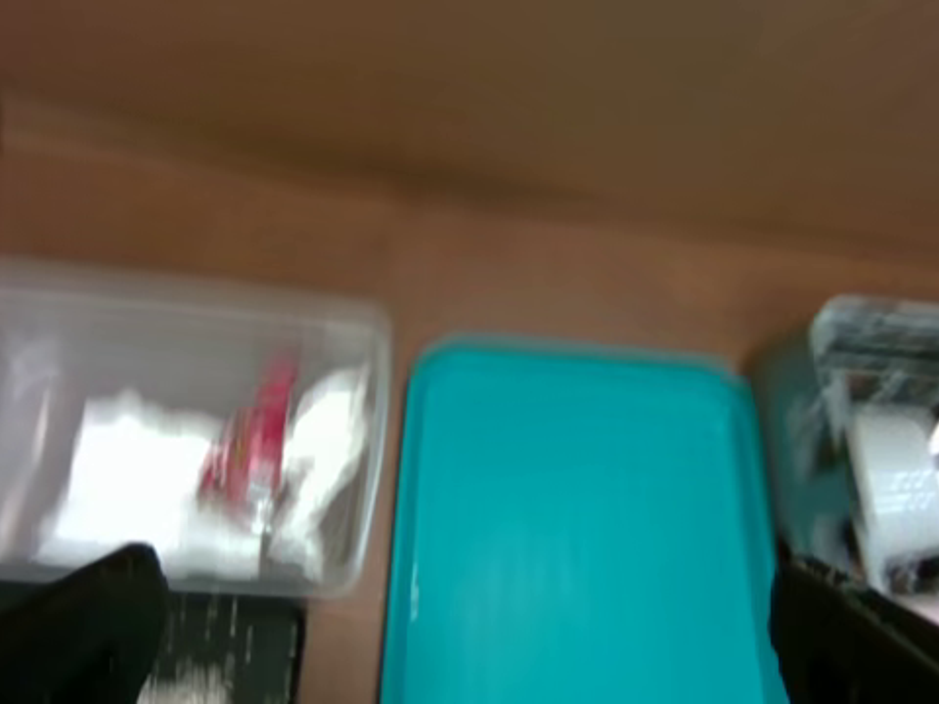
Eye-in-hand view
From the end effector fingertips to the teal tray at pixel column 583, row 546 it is 0.441 m.
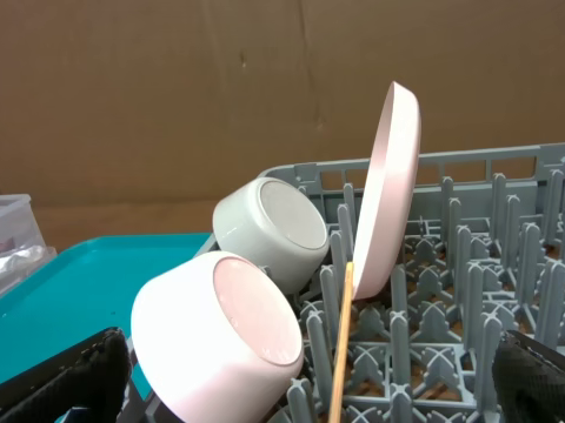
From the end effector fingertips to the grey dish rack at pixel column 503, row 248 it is 0.333 m.
